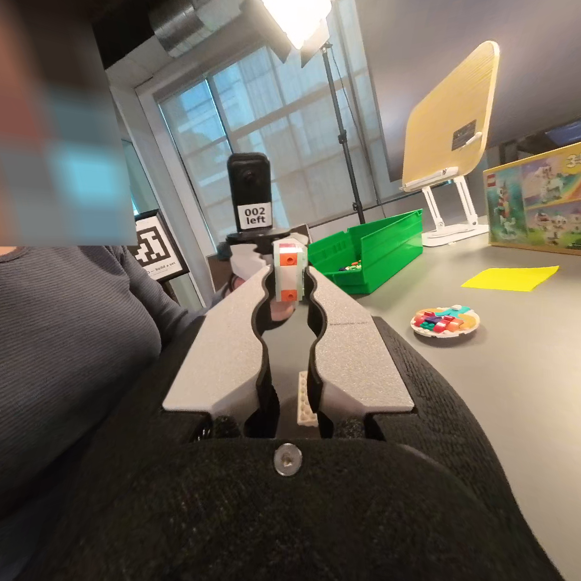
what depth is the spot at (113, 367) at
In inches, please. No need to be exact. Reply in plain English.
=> The distance between the lens and the spot at (113, 367) is 11 in.
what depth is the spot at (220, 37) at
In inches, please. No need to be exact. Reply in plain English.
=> The distance between the lens and the spot at (220, 37) is 101 in.
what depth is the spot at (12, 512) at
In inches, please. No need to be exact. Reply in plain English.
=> The distance between the lens and the spot at (12, 512) is 9 in.
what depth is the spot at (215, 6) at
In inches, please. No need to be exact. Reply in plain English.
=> The distance between the lens and the spot at (215, 6) is 75 in.
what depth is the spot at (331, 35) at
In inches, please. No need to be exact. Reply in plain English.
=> The distance between the lens and the spot at (331, 35) is 98 in.
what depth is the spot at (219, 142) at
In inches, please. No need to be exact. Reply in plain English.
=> The distance between the lens and the spot at (219, 142) is 122 in.
